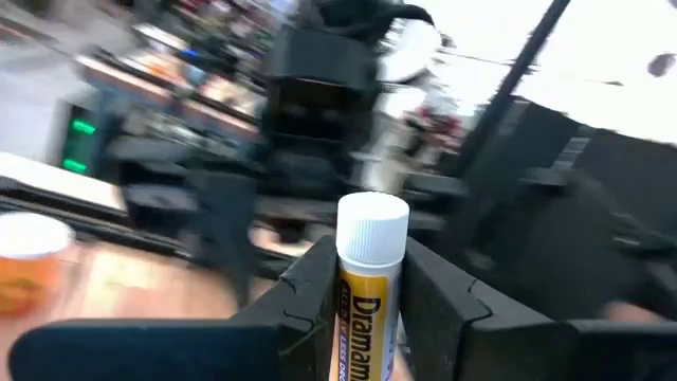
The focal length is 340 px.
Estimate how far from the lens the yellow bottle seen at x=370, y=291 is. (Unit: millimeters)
About 90 mm
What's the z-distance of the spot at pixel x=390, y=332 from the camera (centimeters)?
About 9.6 cm
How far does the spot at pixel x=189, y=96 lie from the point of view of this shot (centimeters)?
About 158.6 cm
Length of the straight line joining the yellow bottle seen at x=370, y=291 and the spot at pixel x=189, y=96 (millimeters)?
About 1722 mm
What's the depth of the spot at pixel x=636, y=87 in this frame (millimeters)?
About 2712 mm
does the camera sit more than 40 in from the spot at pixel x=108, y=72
Yes
